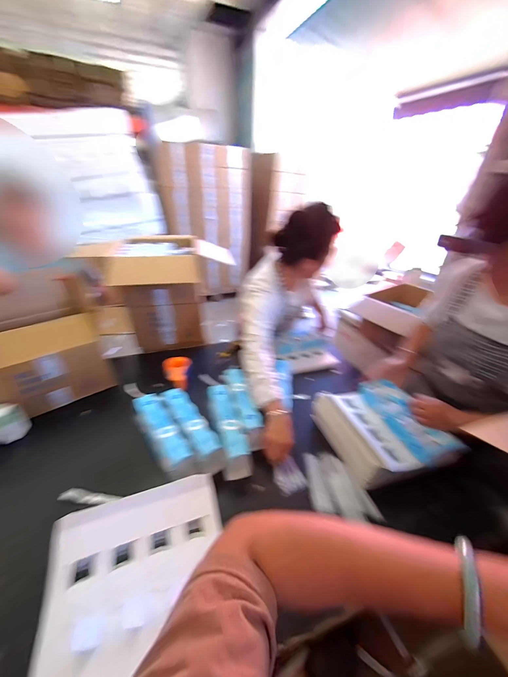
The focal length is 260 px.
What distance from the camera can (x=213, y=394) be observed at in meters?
0.82

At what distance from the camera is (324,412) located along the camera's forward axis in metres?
0.80

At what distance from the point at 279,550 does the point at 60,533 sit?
474 millimetres

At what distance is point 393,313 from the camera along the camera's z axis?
1.20 meters

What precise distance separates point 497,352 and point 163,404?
2.899 feet

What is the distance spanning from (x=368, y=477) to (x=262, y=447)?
10.76 inches

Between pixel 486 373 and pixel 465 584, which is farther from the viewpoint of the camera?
pixel 486 373

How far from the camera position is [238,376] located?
0.94 meters

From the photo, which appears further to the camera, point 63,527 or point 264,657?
point 63,527

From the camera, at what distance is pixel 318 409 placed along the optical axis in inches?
32.78

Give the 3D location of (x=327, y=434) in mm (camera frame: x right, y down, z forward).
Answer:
(226, 295, 802)

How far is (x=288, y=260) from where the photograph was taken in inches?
36.05

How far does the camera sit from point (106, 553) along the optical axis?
1.570 feet

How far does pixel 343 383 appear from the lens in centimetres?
105.9

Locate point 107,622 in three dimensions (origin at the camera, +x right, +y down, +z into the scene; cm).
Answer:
(-22.6, 43.8, 40.4)

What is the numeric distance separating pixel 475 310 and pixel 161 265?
40.06 inches

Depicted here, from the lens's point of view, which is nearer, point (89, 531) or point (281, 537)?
point (281, 537)

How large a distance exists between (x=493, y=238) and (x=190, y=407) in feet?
3.00

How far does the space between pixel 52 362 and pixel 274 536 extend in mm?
875

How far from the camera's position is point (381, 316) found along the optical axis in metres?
1.27

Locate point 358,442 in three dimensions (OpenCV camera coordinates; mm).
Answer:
(273, 273, 686)

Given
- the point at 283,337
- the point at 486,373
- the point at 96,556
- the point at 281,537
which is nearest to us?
the point at 281,537

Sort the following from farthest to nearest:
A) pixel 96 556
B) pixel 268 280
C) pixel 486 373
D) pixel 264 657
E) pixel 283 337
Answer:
pixel 283 337 > pixel 268 280 > pixel 486 373 > pixel 96 556 > pixel 264 657
